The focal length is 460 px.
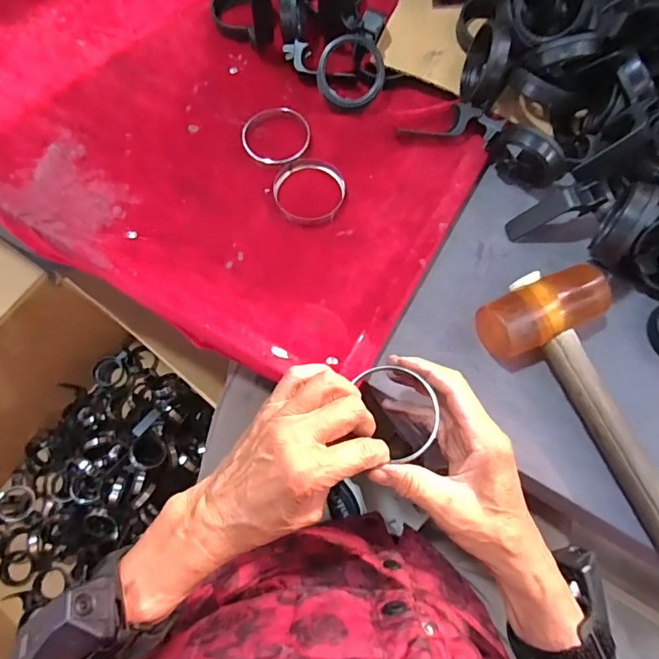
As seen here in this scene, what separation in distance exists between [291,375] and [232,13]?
468 millimetres

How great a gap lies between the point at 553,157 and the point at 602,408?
0.769 feet

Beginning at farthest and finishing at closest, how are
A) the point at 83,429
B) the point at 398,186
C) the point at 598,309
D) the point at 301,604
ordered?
1. the point at 83,429
2. the point at 398,186
3. the point at 598,309
4. the point at 301,604

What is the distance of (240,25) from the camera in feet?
1.74

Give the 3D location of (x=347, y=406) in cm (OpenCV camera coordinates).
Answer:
(1.2, 5.0, 29.8)

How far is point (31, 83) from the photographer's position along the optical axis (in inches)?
20.21

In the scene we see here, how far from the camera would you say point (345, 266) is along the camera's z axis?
17.51 inches

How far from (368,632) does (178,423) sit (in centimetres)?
82.4

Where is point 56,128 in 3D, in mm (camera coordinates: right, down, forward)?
(-302, -223, 495)

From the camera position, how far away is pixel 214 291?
43.9 cm

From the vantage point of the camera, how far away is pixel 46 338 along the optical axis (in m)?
0.90

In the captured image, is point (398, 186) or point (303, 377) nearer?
point (303, 377)

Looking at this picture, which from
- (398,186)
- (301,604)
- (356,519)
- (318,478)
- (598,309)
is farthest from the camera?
(356,519)

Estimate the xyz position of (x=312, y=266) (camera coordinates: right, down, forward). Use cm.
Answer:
(-1.7, -6.2, 44.7)

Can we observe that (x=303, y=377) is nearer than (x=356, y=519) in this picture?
Yes

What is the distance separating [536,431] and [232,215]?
0.36 metres

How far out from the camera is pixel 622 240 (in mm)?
377

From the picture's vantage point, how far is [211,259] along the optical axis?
448mm

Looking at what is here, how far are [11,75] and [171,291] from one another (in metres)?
0.34

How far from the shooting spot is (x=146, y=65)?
520 mm

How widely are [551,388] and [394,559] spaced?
22.4 centimetres

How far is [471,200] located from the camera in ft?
1.58

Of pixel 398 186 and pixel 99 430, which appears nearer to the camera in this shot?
pixel 398 186
